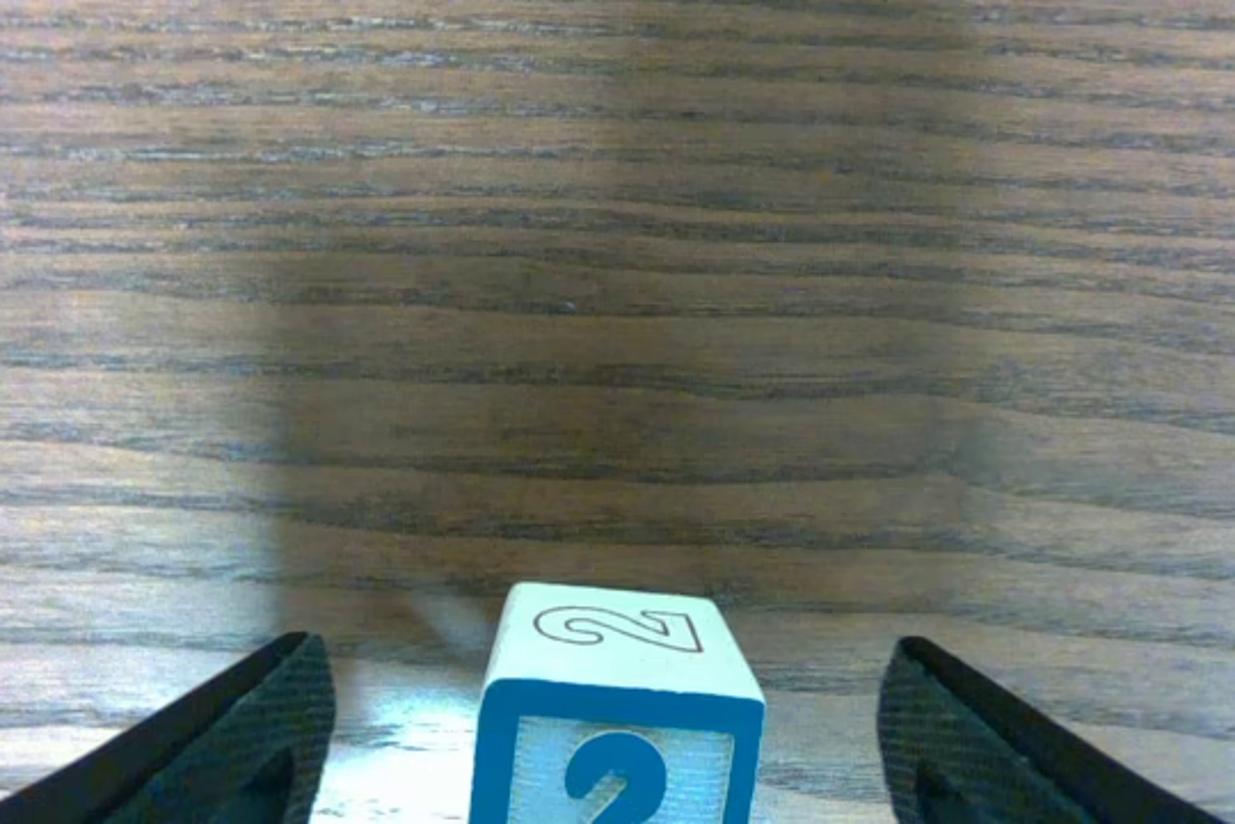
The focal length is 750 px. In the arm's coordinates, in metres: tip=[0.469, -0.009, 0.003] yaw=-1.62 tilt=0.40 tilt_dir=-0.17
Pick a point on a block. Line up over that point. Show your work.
Block: at (623, 708)
Where the gripper would land: (592, 676)
Error right in the image ≈ 0.002 m
Error up in the image ≈ 0.005 m, after correcting for the viewing angle (in raw pixels, the point is below the landing spot)
Image right, in the arm's axes = (cos(yaw), sin(yaw)) = (cos(-1.62), sin(-1.62)) = (-0.049, -0.999)
Image up, in the arm's axes = (-sin(yaw), cos(yaw)) = (0.999, -0.049)
Move = error right * image right + error up * image up = 0.002 * (-0.049, -0.999) + 0.005 * (0.999, -0.049) = (0.005, -0.002) m
New position = tip + move = (0.469, -0.009) + (0.005, -0.002) = (0.474, -0.011) m
Length of the move = sqrt(0.005^2 + (-0.002)^2) = 0.005 m
Lined up before the move (within 0.02 m)? 0.005 < 0.02, so yes
